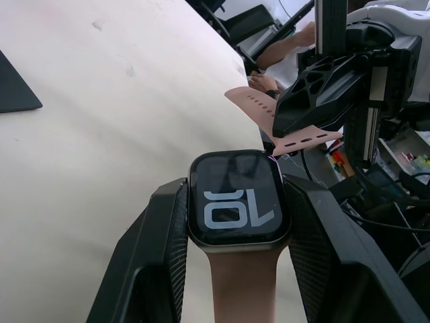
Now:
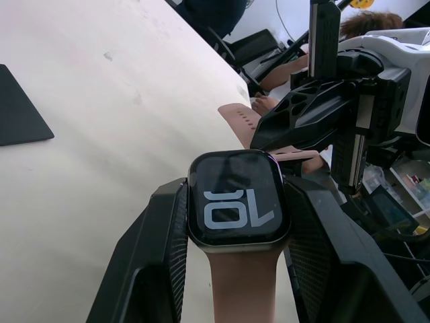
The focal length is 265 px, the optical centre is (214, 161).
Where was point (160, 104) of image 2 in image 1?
[154, 77]
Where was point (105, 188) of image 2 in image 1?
[100, 161]
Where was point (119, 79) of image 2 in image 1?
[110, 50]
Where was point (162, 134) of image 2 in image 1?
[158, 108]
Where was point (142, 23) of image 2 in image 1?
out of view
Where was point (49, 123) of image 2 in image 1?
[37, 93]
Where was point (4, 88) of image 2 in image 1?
out of view
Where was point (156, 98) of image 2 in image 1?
[151, 71]
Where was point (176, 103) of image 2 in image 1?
[171, 77]
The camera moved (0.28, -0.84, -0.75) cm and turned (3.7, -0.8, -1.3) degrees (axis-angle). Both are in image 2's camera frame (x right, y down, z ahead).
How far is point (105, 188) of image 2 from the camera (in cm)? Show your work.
Same point in image 1: (100, 161)
Lens distortion: small
With the camera's turn undone = (100, 161) rotated by (-3.7, 0.8, 1.3) degrees = (104, 176)
Disparity in y = 176 - 188 = -12 px
Pixels from centre = 176 - 161 = 15 px
Depth = (focal length * move down - pixels from centre * move ahead) / disparity = (265 * (-0.84) - 15 * (-0.75)) / (-12) = (-222.6 - (-11.25)) / (-12) = -211.35 / (-12) = 17.6 cm
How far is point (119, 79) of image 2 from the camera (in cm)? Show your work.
Same point in image 1: (110, 50)
Lens distortion: small
With the camera's turn undone = (110, 50) rotated by (-3.7, 0.8, 1.3) degrees = (119, 68)
Disparity in y = 68 - 79 = -11 px
Pixels from centre = 68 - 161 = -93 px
Depth = (focal length * move down - pixels from centre * move ahead) / disparity = (265 * (-0.84) - (-93) * (-0.75)) / (-11) = (-222.6 - 69.75) / (-11) = -292.35 / (-11) = 26.6 cm
